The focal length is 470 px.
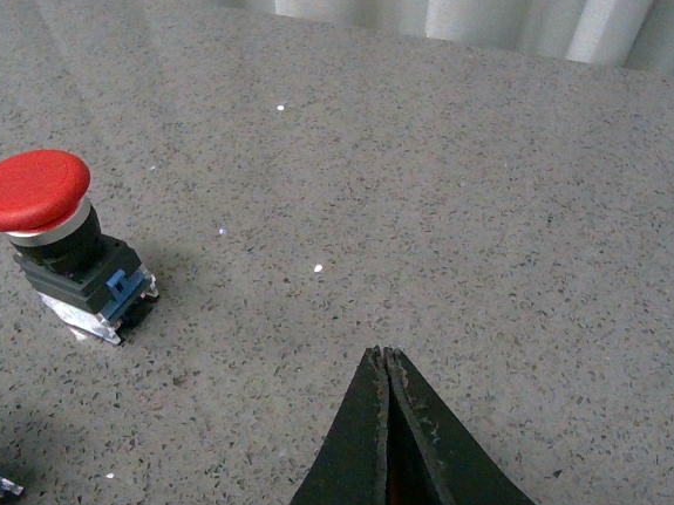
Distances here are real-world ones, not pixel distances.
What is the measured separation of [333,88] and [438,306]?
19.5 cm

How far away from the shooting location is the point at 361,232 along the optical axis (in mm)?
241

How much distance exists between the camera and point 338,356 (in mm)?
194

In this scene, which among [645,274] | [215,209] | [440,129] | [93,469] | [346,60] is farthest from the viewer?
[346,60]

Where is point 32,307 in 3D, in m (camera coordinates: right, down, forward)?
(-0.142, 0.026, 0.212)

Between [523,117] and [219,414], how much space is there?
25.8 centimetres

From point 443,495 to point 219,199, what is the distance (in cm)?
22.2

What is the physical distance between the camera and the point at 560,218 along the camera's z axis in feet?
0.803

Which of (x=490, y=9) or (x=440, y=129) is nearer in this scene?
(x=440, y=129)

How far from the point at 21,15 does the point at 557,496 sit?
0.547 meters

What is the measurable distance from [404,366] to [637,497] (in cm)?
12.7

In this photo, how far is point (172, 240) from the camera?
0.239 meters

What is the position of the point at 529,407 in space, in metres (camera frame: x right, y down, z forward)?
(0.074, 0.059, 0.178)

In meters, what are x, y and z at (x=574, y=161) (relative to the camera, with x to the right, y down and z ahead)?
(0.140, -0.054, 0.276)

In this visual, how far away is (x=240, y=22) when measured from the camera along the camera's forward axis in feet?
1.348

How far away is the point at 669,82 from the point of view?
0.329 metres

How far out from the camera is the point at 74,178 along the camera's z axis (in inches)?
6.04

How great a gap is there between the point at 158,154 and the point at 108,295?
0.135 metres

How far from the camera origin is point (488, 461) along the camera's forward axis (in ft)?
0.219

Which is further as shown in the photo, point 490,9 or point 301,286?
point 490,9

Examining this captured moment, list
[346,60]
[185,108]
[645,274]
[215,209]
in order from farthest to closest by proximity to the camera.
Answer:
1. [346,60]
2. [185,108]
3. [215,209]
4. [645,274]

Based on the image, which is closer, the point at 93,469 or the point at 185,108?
the point at 93,469

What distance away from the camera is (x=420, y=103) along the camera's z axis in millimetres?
319
